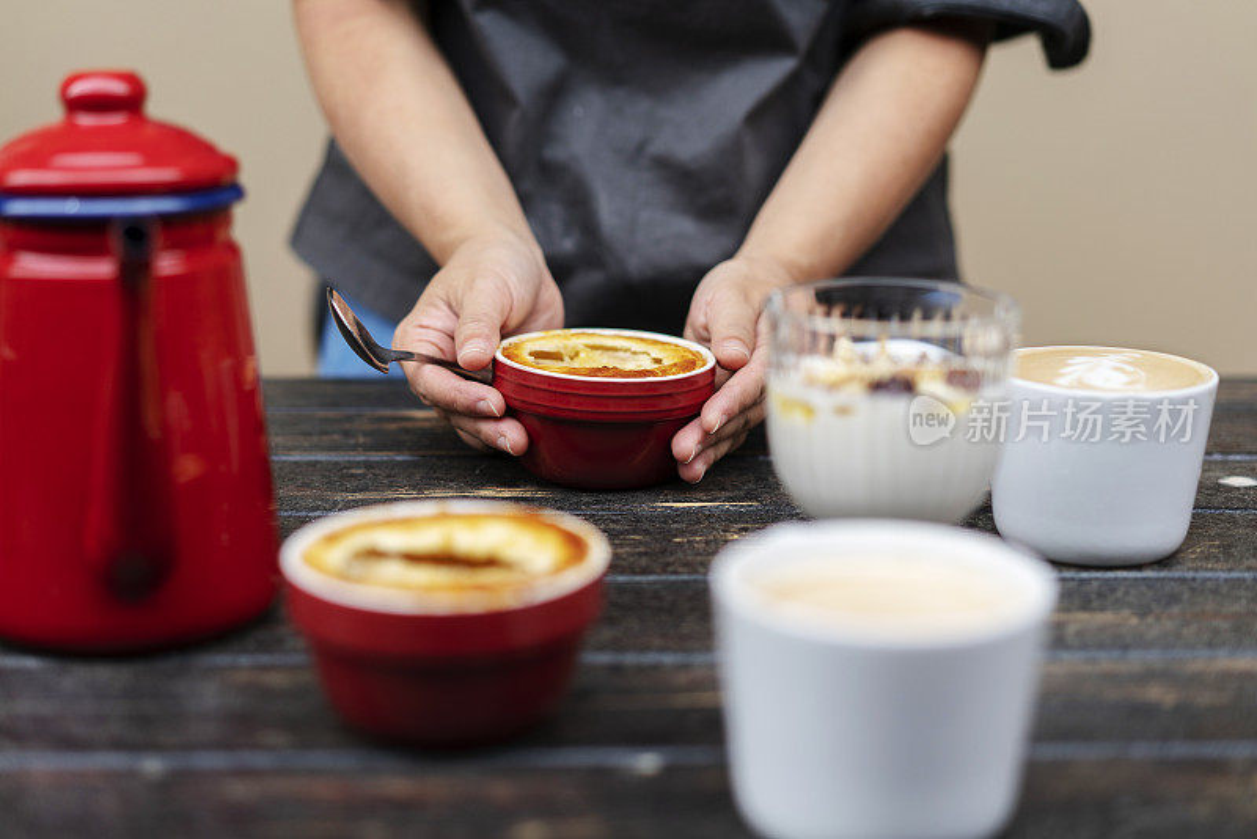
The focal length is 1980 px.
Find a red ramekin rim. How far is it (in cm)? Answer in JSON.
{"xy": [415, 599], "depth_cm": 58.6}
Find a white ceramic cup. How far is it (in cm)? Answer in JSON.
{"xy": [1102, 470], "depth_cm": 74.0}
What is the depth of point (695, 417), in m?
0.86
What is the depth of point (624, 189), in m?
1.13
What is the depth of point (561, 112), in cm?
113.7
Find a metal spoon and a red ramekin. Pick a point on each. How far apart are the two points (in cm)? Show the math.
Metal spoon: at (387, 354), depth ~ 89.3 cm
Red ramekin: at (440, 649), depth ~ 58.6 cm
Offset across the image ~ 11.1 cm
Depth offset = 89.3 - 58.6 = 30.7 cm
Straight-line distance = sqrt(offset across the image**2 + depth offset**2) = sqrt(11.1**2 + 30.7**2) = 32.6 cm
